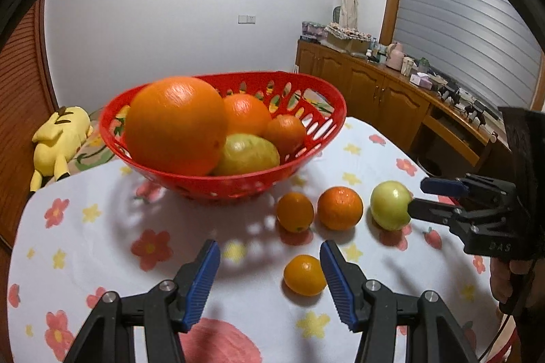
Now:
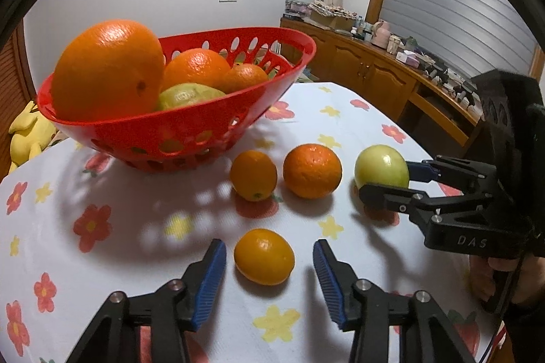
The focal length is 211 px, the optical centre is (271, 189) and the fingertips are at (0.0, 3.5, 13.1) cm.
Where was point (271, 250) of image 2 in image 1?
[312, 270]
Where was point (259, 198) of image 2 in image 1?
[300, 231]
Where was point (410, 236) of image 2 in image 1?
[417, 259]
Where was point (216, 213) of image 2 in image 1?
[265, 241]
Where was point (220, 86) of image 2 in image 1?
[266, 135]
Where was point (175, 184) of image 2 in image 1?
[228, 216]
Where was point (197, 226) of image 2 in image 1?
[250, 252]
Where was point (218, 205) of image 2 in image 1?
[265, 234]
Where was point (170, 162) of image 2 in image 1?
[227, 199]
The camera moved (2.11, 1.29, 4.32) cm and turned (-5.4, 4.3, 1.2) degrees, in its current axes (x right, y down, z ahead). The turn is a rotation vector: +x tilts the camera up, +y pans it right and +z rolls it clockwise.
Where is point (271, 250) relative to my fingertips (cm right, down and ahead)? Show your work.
Same point in image 1: (312, 270)
Lens distortion: too large to triangulate
Depth ≈ 11.0 cm
Right of the camera = (x - centre x) × depth / focal length = (271 - 271) × 11.0 / 211 = 0.0 cm
Down from the camera = (y - centre y) × depth / focal length = (250 - 189) × 11.0 / 211 = 3.2 cm
From the fingertips = (right, down, depth) - fingertips = (0.0, 3.2, 11.0) - (0.0, 3.5, 13.1) = (0.0, -0.3, -2.1) cm
Would closing now pinch that exact spot? yes
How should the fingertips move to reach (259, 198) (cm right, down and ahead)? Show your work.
Same point in image 1: (300, 231)
Lens distortion: small
With the camera's turn undone = (300, 231) rotated by (5.4, -4.3, -1.2) degrees = (284, 210)
Parallax in x = 284 - 259 = 25 px
Pixels from centre = 284 - 271 = 13 px
Depth = (focal length × move right - pixels from centre × move ahead) / parallax = (211 × 2.11 - 13 × 4.32) / 25 = (445.21 - 56.16) / 25 = 389.05 / 25 = 15.6 cm
Right of the camera = (x - centre x) × depth / focal length = (259 - 271) × 15.6 / 211 = -0.9 cm
Down from the camera = (y - centre y) × depth / focal length = (198 - 189) × 15.6 / 211 = 0.7 cm
From the fingertips = (right, down, depth) - fingertips = (-0.9, 0.7, 15.6) - (0.0, 3.5, 13.1) = (-0.9, -2.8, 2.5) cm
Would closing now pinch that exact spot? no
